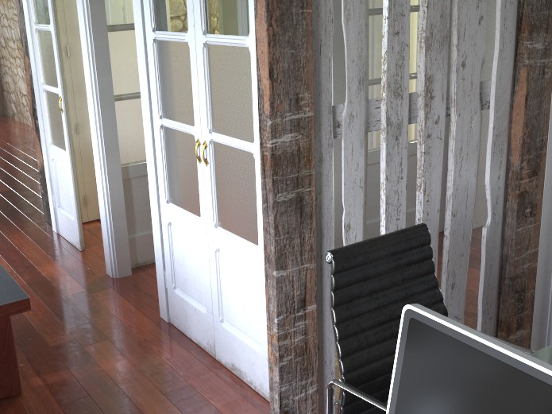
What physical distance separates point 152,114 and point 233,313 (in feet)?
3.65

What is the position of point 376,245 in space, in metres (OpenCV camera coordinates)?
(0.32, 0.12, 2.24)

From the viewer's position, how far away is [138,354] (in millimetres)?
3638

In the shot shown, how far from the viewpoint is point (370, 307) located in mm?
2243

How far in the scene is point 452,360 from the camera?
4.16ft

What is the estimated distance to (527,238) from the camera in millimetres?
3210

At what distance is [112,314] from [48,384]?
0.77 m

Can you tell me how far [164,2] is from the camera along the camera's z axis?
3.29 meters

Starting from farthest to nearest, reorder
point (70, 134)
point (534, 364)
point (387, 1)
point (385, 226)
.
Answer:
point (70, 134), point (385, 226), point (387, 1), point (534, 364)

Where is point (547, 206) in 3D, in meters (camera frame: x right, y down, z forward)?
(1.22, 0.00, 3.24)

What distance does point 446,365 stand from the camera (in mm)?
1279

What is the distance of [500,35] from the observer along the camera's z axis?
286 centimetres

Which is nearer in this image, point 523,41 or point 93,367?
point 523,41

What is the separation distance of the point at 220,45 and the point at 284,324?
4.01 ft

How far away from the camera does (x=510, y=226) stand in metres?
3.16

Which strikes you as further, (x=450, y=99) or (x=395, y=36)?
(x=450, y=99)

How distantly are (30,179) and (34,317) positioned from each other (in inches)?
133

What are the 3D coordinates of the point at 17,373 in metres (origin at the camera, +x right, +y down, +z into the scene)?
(-1.22, 0.78, 3.26)

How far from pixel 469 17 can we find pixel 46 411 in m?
2.47

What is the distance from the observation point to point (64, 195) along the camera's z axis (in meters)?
5.20

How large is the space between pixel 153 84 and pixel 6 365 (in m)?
1.53

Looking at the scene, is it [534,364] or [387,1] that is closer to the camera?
[534,364]

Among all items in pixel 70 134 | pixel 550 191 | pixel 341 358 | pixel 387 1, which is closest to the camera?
pixel 341 358
